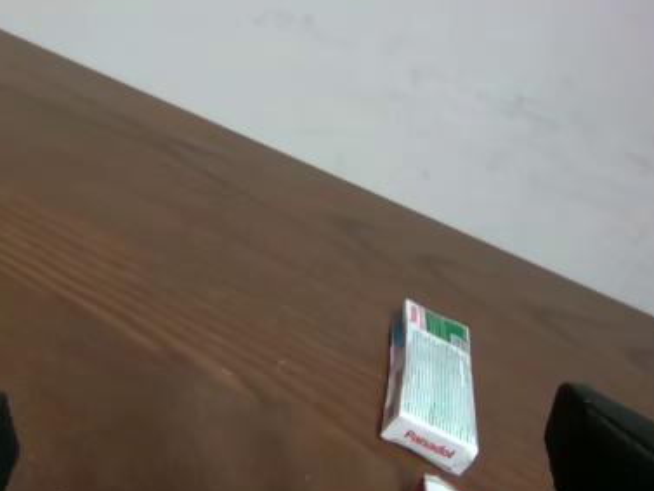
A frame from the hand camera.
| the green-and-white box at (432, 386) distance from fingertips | 27 cm |
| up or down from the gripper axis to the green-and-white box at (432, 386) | down |
